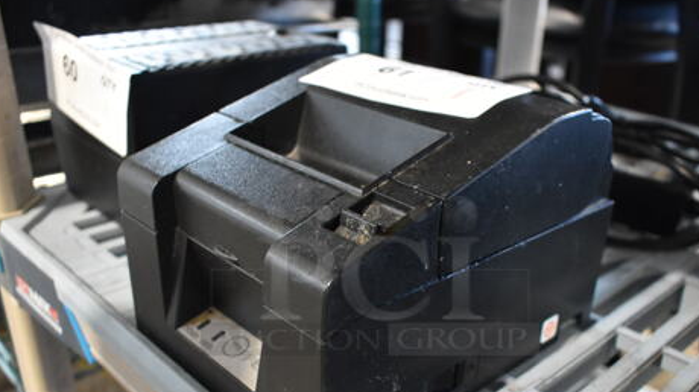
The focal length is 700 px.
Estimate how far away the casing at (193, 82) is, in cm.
49.7
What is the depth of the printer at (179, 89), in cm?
49.7
